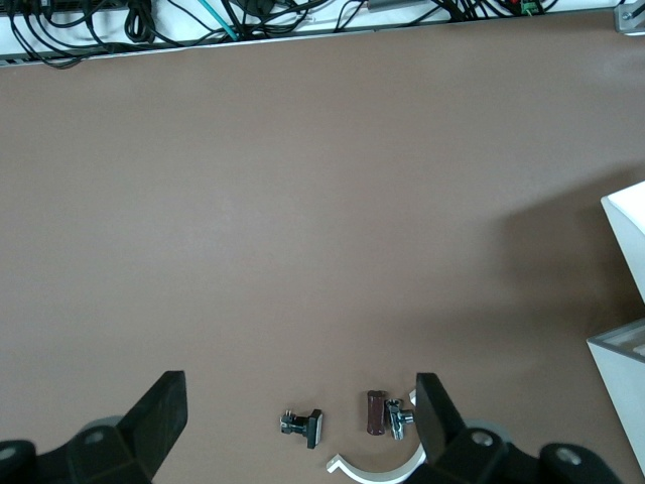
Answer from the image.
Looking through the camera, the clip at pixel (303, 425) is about 61.7 centimeters away.
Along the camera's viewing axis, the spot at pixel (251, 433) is 64.1 centimeters out.
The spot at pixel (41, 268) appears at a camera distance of 66.2 centimeters.
